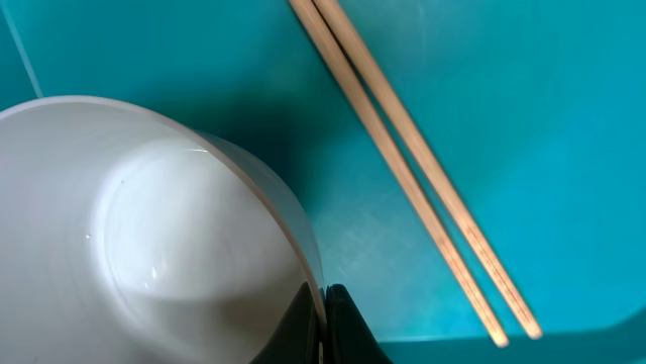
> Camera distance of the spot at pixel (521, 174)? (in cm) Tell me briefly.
It's roughly 13.8 cm from the lens.
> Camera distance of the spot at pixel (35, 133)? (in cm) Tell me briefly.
It's roughly 9.3 cm from the lens.
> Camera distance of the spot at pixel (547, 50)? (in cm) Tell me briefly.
It's roughly 12.1 cm from the lens.
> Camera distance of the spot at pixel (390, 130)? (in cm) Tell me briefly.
It's roughly 13.5 cm from the lens.
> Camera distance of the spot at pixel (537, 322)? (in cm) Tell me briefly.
It's roughly 16.0 cm from the lens.
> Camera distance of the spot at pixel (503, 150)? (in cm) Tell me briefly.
It's roughly 13.5 cm from the lens.
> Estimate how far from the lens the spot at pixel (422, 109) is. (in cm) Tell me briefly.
It's about 13.1 cm away.
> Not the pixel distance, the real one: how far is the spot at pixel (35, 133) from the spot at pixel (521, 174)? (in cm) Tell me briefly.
roughly 17.2 cm
